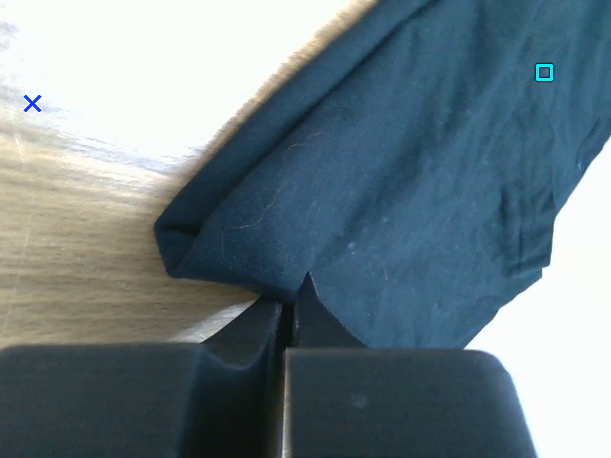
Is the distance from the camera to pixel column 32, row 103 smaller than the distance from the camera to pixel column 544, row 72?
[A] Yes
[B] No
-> A
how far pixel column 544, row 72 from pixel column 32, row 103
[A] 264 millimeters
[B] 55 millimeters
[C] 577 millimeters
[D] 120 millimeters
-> A
